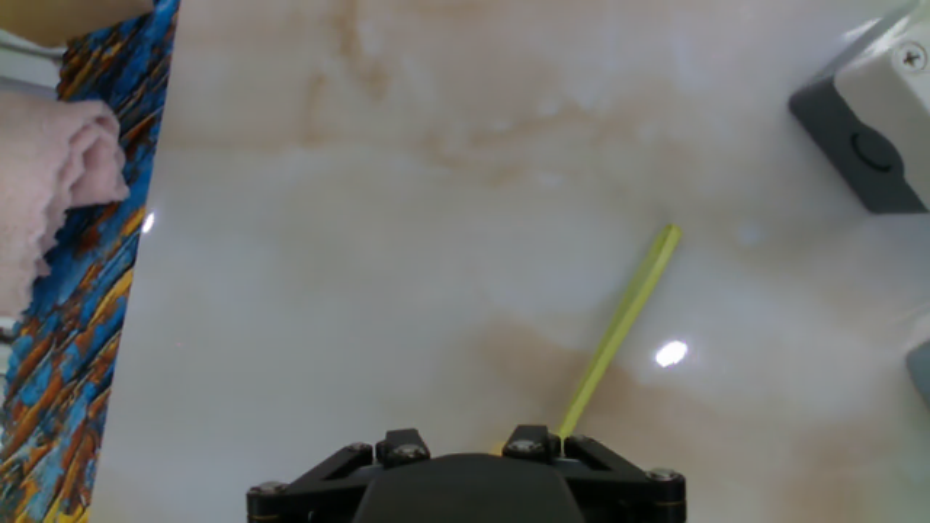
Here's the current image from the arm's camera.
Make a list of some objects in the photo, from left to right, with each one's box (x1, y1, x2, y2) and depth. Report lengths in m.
pink cloth: [0, 93, 128, 318], 0.286 m
yellow-green stick: [558, 225, 682, 439], 0.315 m
white and black device: [789, 0, 930, 214], 0.271 m

